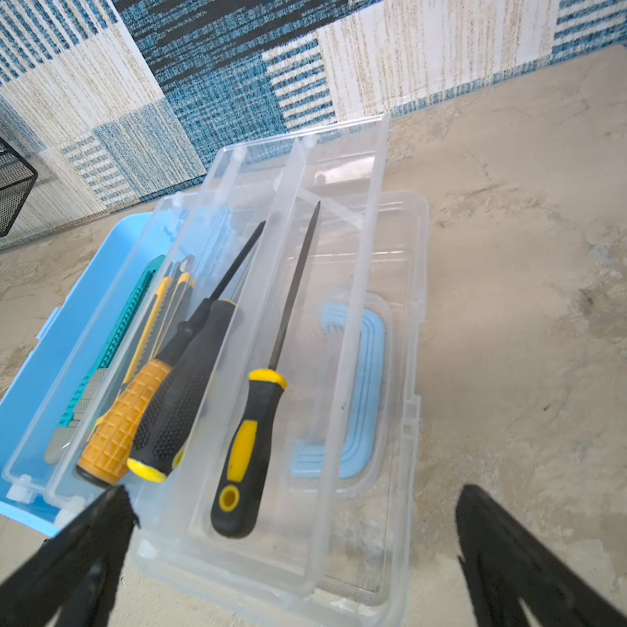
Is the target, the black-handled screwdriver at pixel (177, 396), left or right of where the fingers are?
left
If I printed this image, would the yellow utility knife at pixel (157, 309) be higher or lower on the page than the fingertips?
higher
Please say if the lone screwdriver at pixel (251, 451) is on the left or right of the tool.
left
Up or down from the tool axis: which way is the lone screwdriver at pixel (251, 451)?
down
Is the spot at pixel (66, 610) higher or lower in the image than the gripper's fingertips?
lower
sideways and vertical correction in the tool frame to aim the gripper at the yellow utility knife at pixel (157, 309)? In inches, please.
left: 3.8 inches, down: 1.1 inches
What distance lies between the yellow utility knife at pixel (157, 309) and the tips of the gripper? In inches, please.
approx. 7.8 inches
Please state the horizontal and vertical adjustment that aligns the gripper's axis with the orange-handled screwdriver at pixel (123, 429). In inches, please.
left: 2.9 inches, down: 1.1 inches
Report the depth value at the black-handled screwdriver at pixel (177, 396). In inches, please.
approx. 6.0 inches
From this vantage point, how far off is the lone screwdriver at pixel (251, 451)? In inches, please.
approx. 5.4 inches
